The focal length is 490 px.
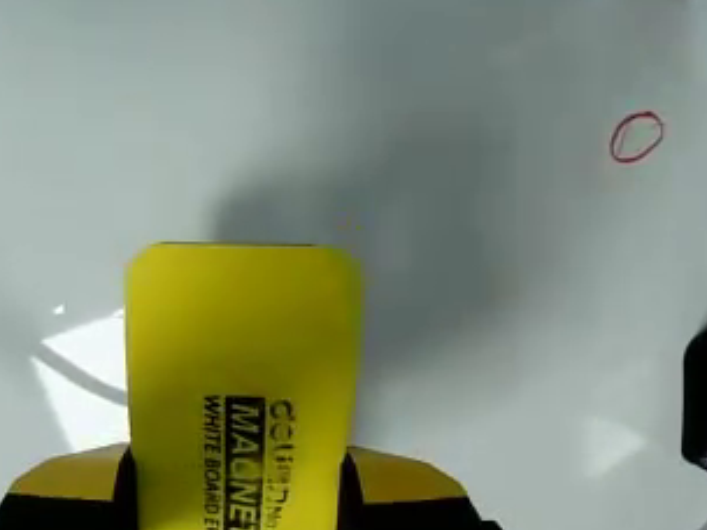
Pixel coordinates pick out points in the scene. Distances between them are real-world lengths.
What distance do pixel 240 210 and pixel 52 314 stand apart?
3.03 inches

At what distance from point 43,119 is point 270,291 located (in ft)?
0.392

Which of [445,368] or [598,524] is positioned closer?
[445,368]

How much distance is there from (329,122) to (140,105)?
6.5cm

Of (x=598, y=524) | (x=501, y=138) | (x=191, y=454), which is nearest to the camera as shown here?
(x=191, y=454)

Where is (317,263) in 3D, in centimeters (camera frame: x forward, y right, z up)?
(9.4, -0.7, 0.0)

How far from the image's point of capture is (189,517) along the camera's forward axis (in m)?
0.086

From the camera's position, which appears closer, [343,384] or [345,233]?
[343,384]

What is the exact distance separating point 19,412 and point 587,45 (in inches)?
10.97

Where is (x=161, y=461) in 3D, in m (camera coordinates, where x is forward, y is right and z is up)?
(0.085, -0.036, -0.039)

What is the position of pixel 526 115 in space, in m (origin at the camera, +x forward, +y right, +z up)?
(0.180, 0.071, 0.057)

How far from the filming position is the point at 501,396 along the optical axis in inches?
7.28

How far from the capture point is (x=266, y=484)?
9.0 centimetres

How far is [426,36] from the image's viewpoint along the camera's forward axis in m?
0.170

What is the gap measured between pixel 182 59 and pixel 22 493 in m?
0.143

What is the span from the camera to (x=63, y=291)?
0.484 feet

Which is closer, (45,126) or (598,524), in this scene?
(45,126)

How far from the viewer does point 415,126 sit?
6.70 inches

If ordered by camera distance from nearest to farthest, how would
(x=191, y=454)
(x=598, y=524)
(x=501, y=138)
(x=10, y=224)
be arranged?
(x=191, y=454)
(x=10, y=224)
(x=501, y=138)
(x=598, y=524)

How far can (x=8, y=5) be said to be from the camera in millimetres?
134

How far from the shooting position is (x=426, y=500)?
0.272ft

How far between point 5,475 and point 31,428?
28mm

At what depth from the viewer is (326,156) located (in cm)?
16.4
